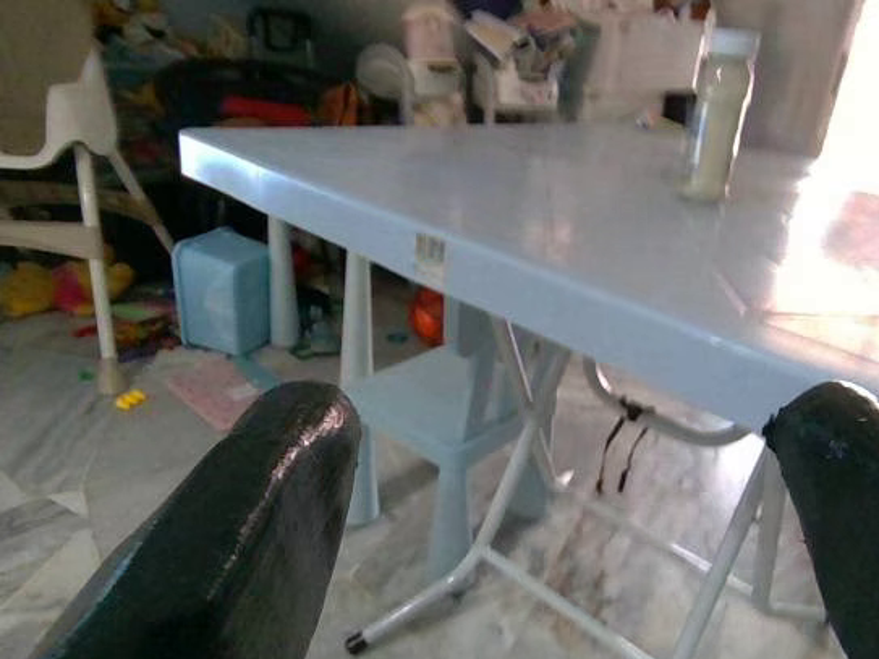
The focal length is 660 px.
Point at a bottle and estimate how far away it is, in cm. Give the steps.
Location: (724, 88)
Endpoints: (695, 110), (741, 119)
Apparent size = √((741 - 695)² + (119 - 110)²) = 47 px
True size ≈ 4.0 cm
Depth = focal length · true size / apparent size = 660 · 4.0 / 47 = 56.2 cm
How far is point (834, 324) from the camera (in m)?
0.360
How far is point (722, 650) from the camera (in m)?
1.061
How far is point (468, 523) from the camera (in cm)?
105.7
